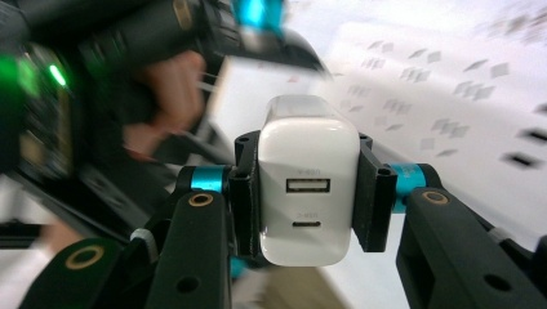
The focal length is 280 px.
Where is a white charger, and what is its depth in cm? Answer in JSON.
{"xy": [308, 140], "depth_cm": 8.8}
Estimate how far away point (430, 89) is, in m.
0.185
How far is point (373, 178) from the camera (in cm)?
8.2
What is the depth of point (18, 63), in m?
0.100
